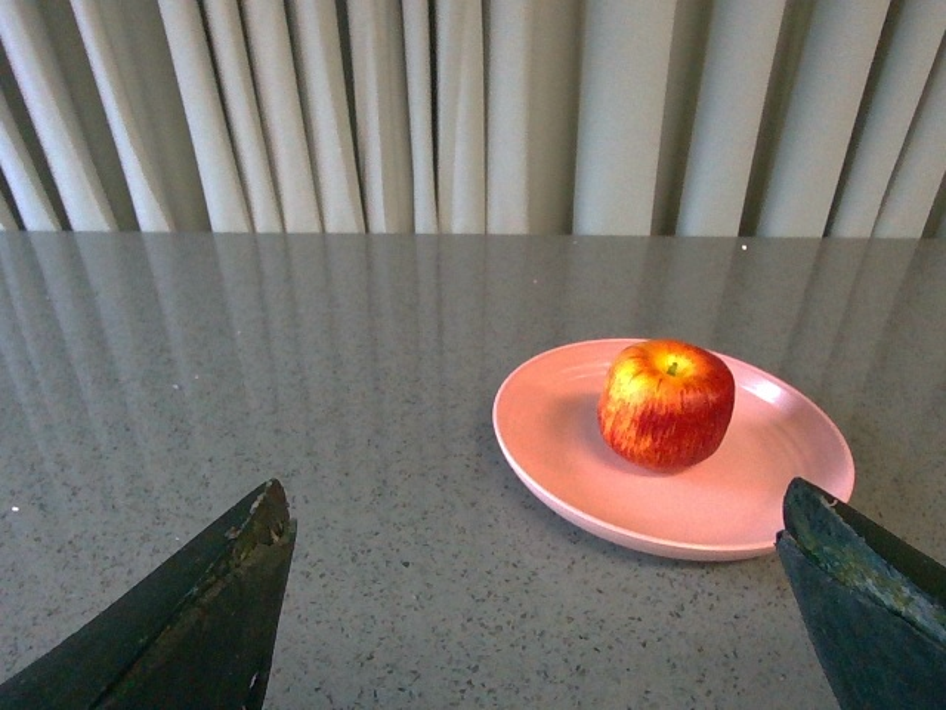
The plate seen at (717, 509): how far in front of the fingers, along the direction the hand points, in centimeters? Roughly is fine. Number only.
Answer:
15
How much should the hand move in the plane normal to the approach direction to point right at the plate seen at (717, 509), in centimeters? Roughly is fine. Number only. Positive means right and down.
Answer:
12, 15
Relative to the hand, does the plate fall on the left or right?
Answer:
right
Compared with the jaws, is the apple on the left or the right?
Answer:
right
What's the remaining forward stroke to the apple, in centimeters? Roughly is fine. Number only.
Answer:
17
